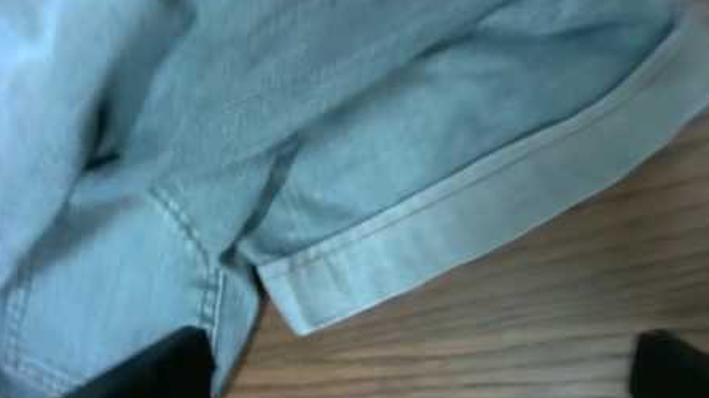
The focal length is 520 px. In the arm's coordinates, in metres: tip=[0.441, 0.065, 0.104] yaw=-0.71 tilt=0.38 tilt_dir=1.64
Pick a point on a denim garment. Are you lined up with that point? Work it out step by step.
Denim garment: pixel (391, 112)
Spot straight below the gripper: (499, 213)
Error right in the image ≈ -0.045 m
Error up in the image ≈ 0.039 m
Image right, in the arm's axes = (cos(yaw), sin(yaw)) = (cos(-0.71), sin(-0.71)) = (0.758, -0.652)
Image up, in the arm's axes = (-sin(yaw), cos(yaw)) = (0.652, 0.758)
Move = error right × image right + error up × image up = -0.045 × (0.758, -0.652) + 0.039 × (0.652, 0.758) = (-0.009, 0.059) m
Target = tip + move = (0.441, 0.065) + (-0.009, 0.059) = (0.432, 0.124) m
Distance to move = √((-0.009)² + 0.059²) = 0.060 m
Lined up (within 0.02 m)? 0.060 ≥ 0.02, so no
